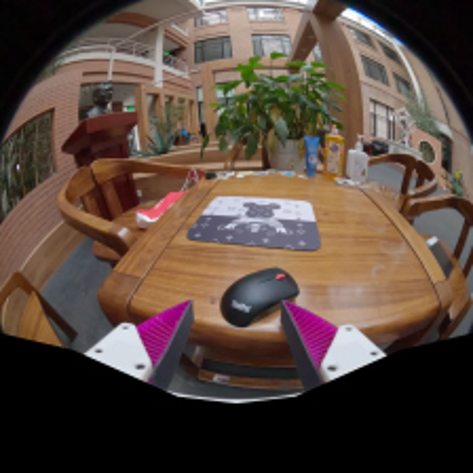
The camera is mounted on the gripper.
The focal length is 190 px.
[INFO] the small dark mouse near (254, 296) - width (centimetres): 5
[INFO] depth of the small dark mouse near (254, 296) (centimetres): 20
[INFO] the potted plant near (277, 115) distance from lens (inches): 35
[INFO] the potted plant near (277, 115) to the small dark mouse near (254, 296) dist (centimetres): 106
